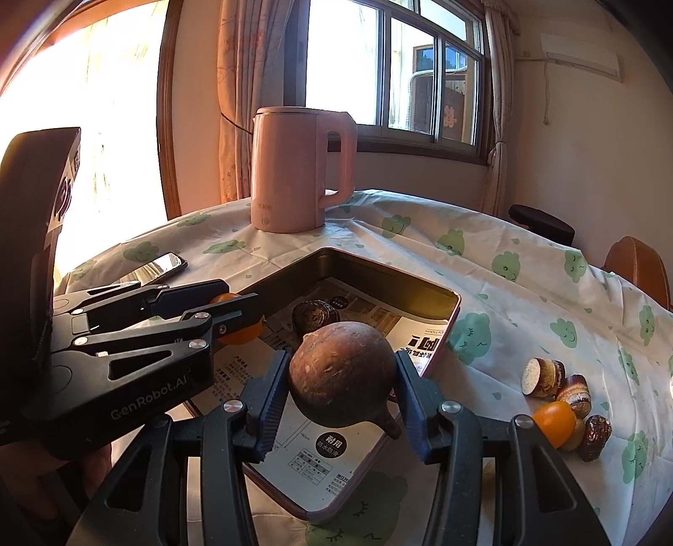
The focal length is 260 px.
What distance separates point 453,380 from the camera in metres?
0.180

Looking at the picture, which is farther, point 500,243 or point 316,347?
point 500,243

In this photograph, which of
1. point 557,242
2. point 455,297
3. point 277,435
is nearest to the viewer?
point 277,435

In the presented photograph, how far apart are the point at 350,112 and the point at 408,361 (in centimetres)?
144.9

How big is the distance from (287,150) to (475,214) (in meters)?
0.316

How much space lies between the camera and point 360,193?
0.464m

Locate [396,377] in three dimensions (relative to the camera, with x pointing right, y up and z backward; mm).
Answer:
(23, -36, -100)

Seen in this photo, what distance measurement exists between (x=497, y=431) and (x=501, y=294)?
27.0cm

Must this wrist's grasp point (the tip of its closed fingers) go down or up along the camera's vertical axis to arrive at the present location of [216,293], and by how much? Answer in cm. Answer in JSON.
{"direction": "up", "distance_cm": 3.4}

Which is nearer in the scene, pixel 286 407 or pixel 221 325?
pixel 221 325

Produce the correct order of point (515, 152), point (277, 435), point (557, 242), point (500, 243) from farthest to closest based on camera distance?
1. point (515, 152)
2. point (557, 242)
3. point (500, 243)
4. point (277, 435)

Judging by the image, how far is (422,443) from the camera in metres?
0.066

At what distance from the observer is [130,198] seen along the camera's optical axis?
2.454 ft

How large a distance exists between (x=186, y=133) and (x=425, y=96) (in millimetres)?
1516

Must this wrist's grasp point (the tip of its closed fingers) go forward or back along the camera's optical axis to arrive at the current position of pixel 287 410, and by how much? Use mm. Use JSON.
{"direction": "forward", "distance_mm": 28}

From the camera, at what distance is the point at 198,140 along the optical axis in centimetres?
77.8

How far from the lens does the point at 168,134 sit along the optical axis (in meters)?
0.702

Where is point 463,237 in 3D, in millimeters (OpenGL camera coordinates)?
(186, 79, -352)

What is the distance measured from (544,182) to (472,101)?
0.956m

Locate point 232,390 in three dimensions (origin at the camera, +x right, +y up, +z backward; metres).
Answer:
(-0.078, -0.073, -0.166)

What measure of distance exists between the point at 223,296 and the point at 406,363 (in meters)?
0.120

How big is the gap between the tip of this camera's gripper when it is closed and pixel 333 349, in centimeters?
3.8

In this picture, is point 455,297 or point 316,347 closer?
point 316,347

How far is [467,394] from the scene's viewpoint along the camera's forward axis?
167 mm

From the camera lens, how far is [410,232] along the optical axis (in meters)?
0.383

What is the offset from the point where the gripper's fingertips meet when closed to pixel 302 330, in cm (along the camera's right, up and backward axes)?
(-3.1, 0.3, -7.6)

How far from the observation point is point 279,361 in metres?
0.105
